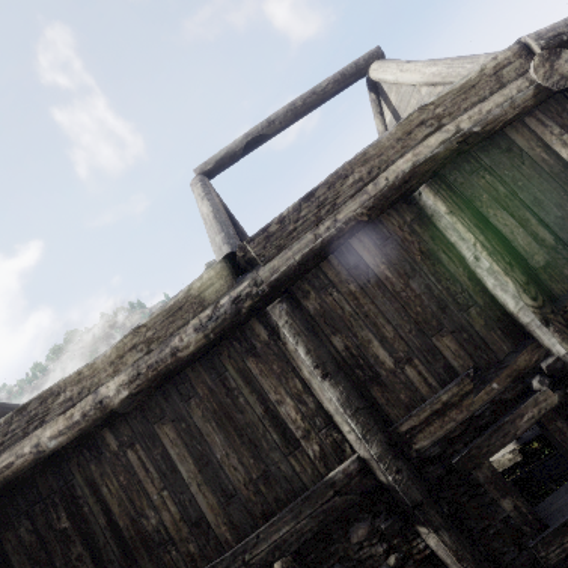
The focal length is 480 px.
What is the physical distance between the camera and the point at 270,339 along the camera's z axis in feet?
19.9

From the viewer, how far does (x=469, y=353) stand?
5807 mm

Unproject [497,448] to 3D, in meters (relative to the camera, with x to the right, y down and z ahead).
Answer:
(2.40, 1.83, 5.57)

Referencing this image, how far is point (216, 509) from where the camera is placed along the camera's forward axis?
5903 mm

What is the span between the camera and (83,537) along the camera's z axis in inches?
238

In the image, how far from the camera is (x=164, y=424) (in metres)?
6.11

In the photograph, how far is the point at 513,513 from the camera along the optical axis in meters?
5.49

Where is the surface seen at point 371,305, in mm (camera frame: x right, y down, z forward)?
(1067, 246, 5949)

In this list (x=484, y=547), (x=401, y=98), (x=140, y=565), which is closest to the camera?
(x=484, y=547)

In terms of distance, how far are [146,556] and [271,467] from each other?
185 cm

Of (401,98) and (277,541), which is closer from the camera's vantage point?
(277,541)

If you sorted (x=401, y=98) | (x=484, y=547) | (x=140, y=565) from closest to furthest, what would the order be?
(x=484, y=547) → (x=140, y=565) → (x=401, y=98)

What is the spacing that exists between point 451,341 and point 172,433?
3601 mm

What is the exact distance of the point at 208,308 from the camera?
20.3 ft

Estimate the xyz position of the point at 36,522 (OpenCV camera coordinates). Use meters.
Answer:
(-3.11, 2.98, 6.12)

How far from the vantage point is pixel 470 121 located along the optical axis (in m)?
5.96

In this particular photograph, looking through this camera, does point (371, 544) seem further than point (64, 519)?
No

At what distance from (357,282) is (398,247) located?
66cm

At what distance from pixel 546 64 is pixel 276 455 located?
5.77m

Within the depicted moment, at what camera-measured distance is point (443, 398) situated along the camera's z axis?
18.7 feet

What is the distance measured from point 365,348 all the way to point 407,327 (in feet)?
1.86

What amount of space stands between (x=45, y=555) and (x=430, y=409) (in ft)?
16.4

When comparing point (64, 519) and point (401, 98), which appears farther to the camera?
point (401, 98)
